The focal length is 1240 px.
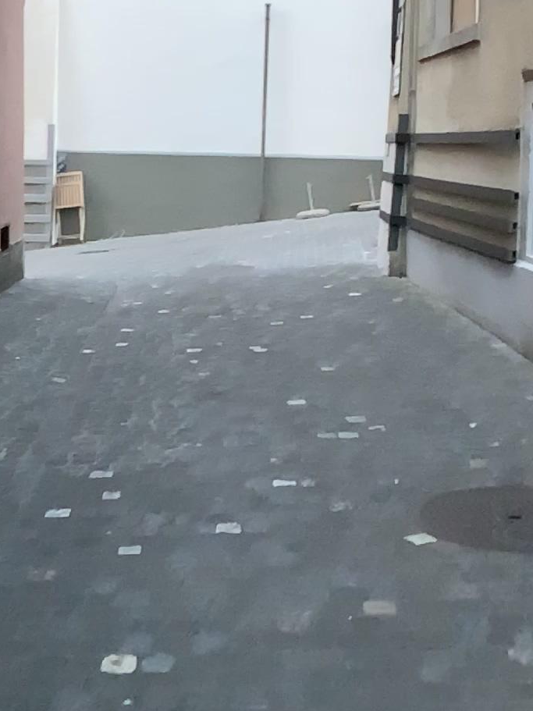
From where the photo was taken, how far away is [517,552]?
13.2 feet

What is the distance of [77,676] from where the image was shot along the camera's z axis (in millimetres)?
3247

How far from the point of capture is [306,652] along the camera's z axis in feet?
11.1

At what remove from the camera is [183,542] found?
4.20 m

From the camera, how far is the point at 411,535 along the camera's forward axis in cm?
422
